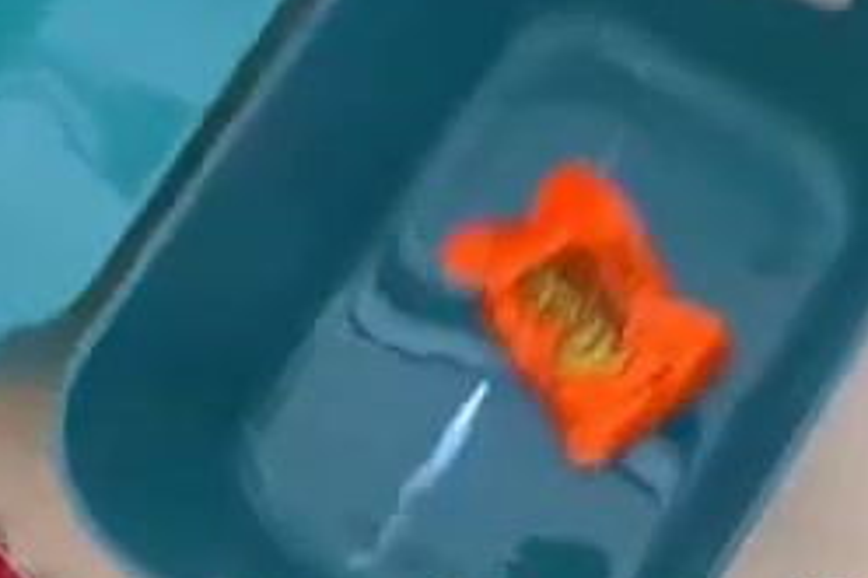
Panning which way, left or right, would be a mistake if you want the orange wrapper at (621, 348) centred in the shot?
Answer:
left
If the camera turned toward the orange wrapper and badly overshot, from which edge of the view would the orange wrapper leave, left or right?
Answer:
left
Sharing only one half of the picture, left or right, which half would mostly leave out the blue-teal bin at (614, 8)?
Answer:
left
